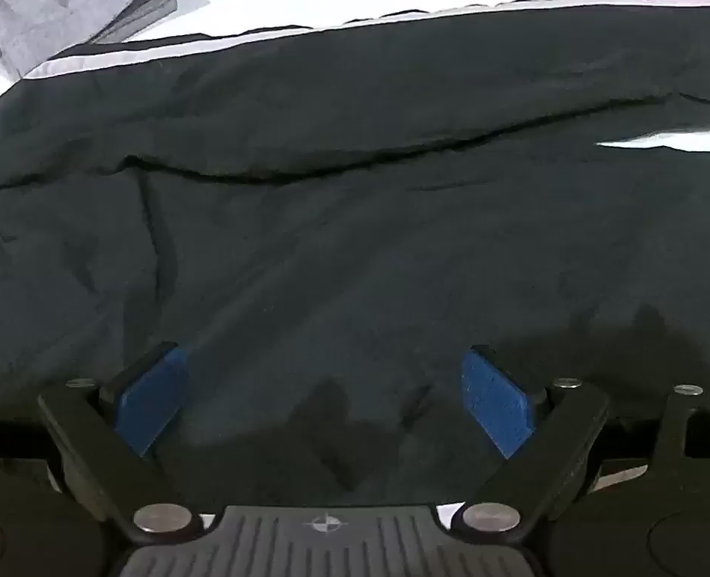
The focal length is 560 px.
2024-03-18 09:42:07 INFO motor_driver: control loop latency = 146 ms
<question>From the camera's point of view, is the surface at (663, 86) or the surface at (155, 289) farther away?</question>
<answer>the surface at (663, 86)</answer>
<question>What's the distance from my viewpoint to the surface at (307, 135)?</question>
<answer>31.4 centimetres</answer>
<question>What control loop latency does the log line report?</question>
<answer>The log line reports a control loop latency of 146 ms.</answer>
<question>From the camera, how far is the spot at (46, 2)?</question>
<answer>41.6 centimetres</answer>
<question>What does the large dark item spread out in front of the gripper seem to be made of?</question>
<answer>Fabric or cloth</answer>
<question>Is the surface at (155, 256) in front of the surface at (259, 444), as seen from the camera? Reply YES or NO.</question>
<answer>NO</answer>
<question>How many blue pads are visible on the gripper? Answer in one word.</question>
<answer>Two</answer>
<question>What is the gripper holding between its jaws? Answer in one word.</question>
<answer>Nothing</answer>
